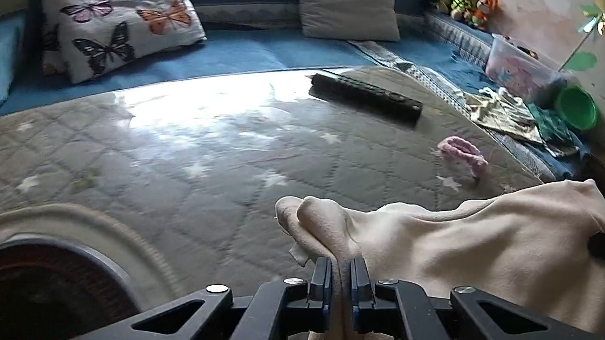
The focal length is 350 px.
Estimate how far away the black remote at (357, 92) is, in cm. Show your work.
True span ≈ 15.7 cm
Opposite edges: (312, 77), (420, 114)
Span in pixels = sqrt((420 - 312)^2 + (114 - 77)^2) = 114 px
Depth = focal length * true span / span in pixels = 350 * 15.7 / 114 = 48.2 cm
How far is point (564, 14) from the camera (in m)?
1.44
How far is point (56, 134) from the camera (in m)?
0.29
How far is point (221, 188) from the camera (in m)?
0.29
